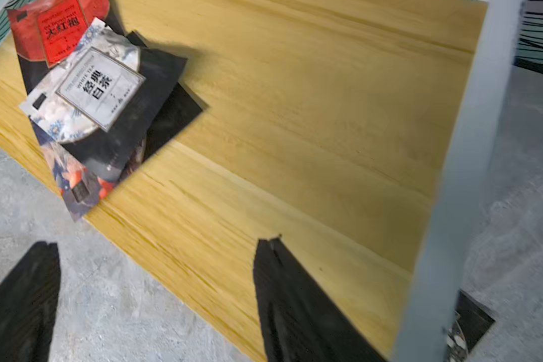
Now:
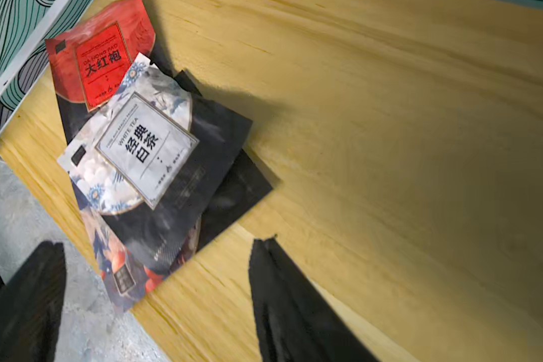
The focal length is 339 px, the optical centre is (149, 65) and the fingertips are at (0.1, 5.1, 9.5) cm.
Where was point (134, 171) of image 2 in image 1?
[90, 107]
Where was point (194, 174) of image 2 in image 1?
[141, 102]
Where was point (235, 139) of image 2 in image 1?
[174, 74]
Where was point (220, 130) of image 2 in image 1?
[162, 69]
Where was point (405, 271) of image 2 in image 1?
[295, 156]
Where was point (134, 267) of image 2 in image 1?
[90, 181]
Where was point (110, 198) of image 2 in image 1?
[69, 130]
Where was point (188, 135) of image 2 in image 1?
[137, 74]
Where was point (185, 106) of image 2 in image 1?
[134, 53]
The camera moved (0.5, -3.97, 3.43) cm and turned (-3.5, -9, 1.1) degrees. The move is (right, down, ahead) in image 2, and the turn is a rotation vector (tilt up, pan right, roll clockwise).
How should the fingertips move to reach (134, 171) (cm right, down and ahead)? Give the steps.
In image 1: (90, 107)
Lens distortion: small
Without the rotation = (90, 107) rotated by (3.5, 9, -1.1) degrees = (145, 86)
Disparity in y = 86 − 171 = -85 px
Pixels from centre = 86 − 65 = 21 px
Depth = (focal length × move down − pixels from centre × move ahead) / disparity = (339 × (-3.97) − 21 × 3.43) / (-85) = (-1345.83 − 72.03) / (-85) = -1417.86 / (-85) = 16.7 cm
Right of the camera ≈ -0.8 cm
Down from the camera ≈ 4.9 cm
Offset = (right, down, depth) − fingertips = (-0.8, 4.9, 16.7) − (0.1, 5.1, 9.5) = (-0.9, -0.2, 7.2) cm
Between the fingers? no
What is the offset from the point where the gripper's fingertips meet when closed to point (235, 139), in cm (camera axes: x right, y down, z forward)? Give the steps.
In image 1: (174, 74)
Lens distortion: small
Without the rotation = (174, 74) rotated by (3.5, 9, -1.1) degrees = (229, 52)
Disparity in y = 52 − 139 = -87 px
Pixels from centre = 52 − 65 = -13 px
Depth = (focal length × move down − pixels from centre × move ahead) / disparity = (339 × (-3.97) − (-13) × 3.43) / (-87) = (-1345.83 − (-44.59)) / (-87) = -1301.24 / (-87) = 15.0 cm
Right of the camera ≈ 3.8 cm
Down from the camera ≈ 3.1 cm
Offset = (right, down, depth) − fingertips = (3.8, 3.1, 15.0) − (0.1, 5.1, 9.5) = (3.7, -2.0, 5.5) cm
Between the fingers? no
